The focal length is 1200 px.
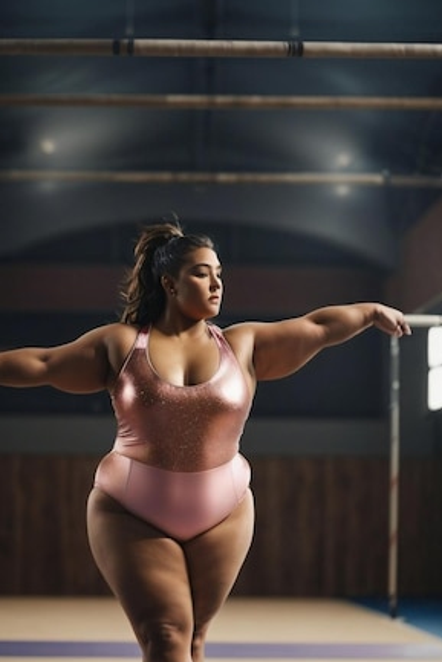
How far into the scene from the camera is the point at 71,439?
43.5 feet

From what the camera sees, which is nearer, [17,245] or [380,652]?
[380,652]

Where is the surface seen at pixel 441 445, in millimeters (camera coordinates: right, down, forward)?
(2309, 1203, 12597)

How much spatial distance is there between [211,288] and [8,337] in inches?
431

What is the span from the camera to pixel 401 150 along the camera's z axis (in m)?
12.3

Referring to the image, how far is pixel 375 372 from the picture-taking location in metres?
13.6

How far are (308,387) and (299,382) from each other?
0.12 metres

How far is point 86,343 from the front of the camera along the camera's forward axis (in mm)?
2943

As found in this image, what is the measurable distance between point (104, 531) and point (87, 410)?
10688 mm

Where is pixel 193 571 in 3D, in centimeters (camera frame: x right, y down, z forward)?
(-7, 57, 285)

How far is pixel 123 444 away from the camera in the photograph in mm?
2886

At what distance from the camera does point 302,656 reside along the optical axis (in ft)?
21.4

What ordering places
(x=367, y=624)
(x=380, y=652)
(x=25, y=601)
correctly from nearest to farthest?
(x=380, y=652) < (x=367, y=624) < (x=25, y=601)

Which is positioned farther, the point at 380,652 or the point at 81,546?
the point at 81,546

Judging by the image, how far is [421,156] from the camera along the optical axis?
38.5 ft

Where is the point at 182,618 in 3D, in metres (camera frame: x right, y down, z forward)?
(-0.09, 0.66, 2.73)

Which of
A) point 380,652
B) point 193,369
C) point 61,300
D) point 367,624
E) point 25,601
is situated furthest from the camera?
point 61,300

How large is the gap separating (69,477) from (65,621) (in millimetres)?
3903

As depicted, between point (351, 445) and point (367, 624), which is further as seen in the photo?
point (351, 445)

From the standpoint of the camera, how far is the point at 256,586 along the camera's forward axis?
12.9 metres

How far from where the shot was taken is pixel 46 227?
1347cm

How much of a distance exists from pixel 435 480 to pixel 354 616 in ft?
11.2

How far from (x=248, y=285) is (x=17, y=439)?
123 inches
